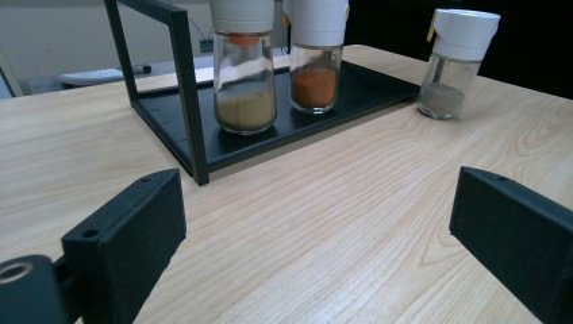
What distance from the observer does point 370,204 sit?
26.2cm

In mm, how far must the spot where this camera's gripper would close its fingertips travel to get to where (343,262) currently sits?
118

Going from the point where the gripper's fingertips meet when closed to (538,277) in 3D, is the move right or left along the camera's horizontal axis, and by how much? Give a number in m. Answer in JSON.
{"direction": "right", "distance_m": 0.050}

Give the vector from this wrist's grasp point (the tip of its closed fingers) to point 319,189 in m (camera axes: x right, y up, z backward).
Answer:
(0.021, -0.018, -0.162)

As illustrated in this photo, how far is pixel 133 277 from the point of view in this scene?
0.068 metres

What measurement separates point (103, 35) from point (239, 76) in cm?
138.0

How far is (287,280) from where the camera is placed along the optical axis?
0.194m

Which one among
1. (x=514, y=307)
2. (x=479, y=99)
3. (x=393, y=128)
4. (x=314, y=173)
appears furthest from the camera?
(x=479, y=99)

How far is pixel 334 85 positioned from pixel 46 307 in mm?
371

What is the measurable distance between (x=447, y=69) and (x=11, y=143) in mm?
526

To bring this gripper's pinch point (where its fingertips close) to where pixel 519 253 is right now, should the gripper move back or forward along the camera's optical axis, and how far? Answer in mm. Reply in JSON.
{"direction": "back", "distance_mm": 40}

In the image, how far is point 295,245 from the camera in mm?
219

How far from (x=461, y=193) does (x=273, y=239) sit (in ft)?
0.501

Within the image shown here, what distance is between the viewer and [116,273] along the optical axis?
2.45 inches

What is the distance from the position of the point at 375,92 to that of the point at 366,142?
151 mm

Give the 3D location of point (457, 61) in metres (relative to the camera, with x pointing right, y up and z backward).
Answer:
(0.221, 0.131, -0.377)

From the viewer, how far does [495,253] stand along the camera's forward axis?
82 mm

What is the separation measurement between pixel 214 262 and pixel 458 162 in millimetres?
284

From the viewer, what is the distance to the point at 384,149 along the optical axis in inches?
13.70

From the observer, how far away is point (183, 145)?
30.6cm

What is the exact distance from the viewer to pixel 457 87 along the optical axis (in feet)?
1.297

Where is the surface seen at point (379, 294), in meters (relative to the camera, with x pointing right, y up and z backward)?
(0.059, -0.085, -0.188)

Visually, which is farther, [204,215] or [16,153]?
[16,153]

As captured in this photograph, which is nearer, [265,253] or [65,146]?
[265,253]

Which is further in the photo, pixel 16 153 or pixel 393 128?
pixel 393 128

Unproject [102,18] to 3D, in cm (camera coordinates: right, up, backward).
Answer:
(-81.4, 63.8, -128.4)

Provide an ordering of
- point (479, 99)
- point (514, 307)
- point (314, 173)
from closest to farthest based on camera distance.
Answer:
1. point (514, 307)
2. point (314, 173)
3. point (479, 99)
